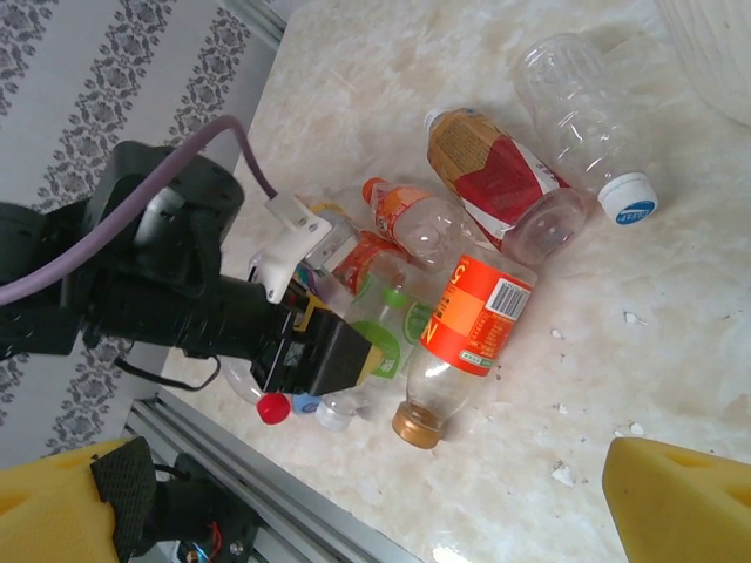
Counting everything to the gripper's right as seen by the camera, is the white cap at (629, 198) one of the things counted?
yes
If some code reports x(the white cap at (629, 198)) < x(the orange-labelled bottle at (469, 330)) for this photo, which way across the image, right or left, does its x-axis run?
left
